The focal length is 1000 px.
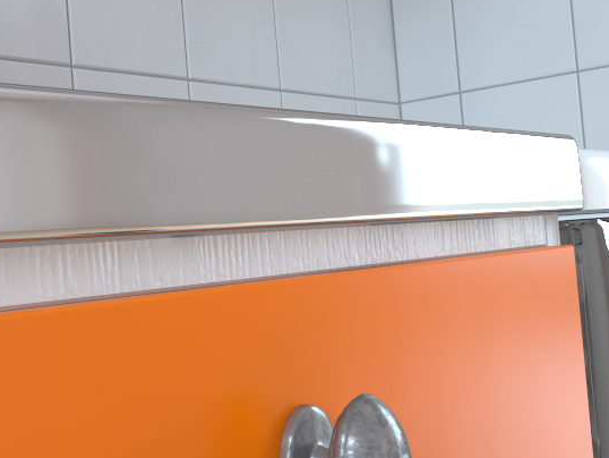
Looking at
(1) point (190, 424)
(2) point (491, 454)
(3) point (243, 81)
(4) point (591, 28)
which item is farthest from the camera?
(4) point (591, 28)

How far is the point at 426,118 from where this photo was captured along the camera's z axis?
1.60m

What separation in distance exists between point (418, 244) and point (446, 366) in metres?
0.04

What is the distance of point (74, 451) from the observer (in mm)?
209

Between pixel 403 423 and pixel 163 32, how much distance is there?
0.96m

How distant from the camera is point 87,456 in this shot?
213mm

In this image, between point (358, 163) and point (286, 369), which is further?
point (358, 163)

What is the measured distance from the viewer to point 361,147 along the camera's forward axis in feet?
1.01

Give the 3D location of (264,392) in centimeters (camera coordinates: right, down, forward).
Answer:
(-1, 4, 26)

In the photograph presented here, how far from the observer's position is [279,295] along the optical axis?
10.6 inches

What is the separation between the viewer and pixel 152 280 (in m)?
0.25

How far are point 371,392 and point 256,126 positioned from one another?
3.5 inches

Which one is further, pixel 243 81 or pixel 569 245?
pixel 243 81

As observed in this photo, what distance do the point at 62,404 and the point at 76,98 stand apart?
0.22 feet

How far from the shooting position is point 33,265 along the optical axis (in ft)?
0.72

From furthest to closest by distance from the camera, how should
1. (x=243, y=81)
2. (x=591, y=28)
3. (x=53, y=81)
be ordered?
(x=591, y=28) > (x=243, y=81) > (x=53, y=81)

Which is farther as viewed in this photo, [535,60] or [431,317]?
[535,60]

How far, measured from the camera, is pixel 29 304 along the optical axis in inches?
8.6

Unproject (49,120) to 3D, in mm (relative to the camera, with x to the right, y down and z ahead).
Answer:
(-54, -23, 211)

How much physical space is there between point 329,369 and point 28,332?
0.11 m

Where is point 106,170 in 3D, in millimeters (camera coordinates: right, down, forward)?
(-44, -13, 222)

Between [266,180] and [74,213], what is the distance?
0.07 metres

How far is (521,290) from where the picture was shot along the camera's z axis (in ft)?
1.28
